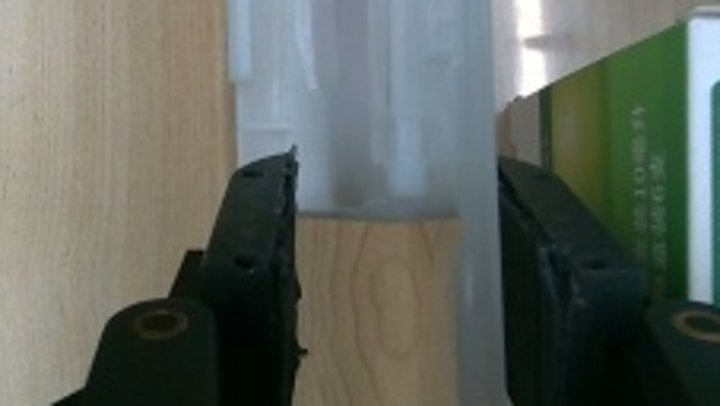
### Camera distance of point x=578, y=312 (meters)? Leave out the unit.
0.071

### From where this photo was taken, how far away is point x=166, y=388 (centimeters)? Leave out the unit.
6.0

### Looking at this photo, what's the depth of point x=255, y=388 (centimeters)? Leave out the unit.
7.7

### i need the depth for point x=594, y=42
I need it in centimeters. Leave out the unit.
17.1

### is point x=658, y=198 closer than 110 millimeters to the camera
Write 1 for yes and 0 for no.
1

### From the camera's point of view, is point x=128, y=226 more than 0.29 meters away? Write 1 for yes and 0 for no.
0

